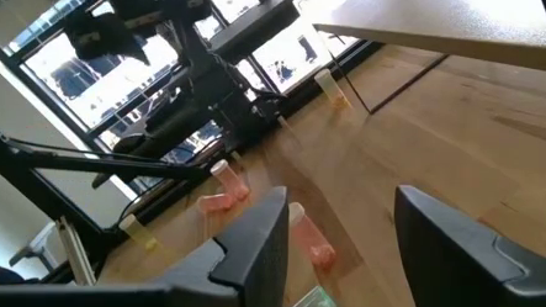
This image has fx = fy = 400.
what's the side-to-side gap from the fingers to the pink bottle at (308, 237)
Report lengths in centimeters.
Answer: Around 1.4 cm left.
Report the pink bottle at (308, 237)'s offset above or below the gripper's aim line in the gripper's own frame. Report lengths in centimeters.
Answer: Shift 18.9 cm down.
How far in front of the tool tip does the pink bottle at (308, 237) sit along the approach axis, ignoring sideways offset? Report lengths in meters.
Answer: 0.255 m or so.
